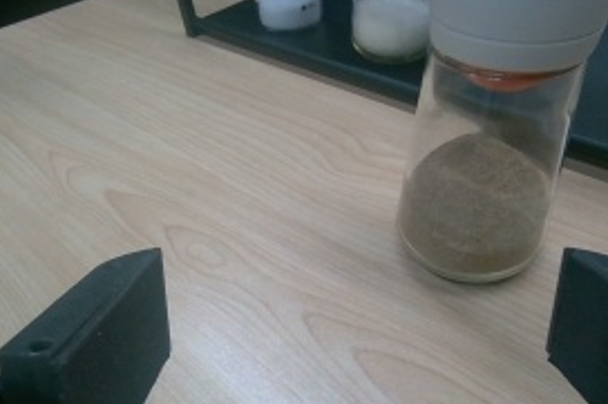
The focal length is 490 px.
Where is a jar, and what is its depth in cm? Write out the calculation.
Location: (280, 10)
Endpoints: (255, 2), (320, 2)
Size in pixels = 320 - 255 = 65 px
True size ≈ 5.6 cm
Distance = focal length · true size / size in pixels = 490 · 5.6 / 65 = 42.2 cm
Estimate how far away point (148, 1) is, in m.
0.573
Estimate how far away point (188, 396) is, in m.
0.211
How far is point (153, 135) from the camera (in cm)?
35.1
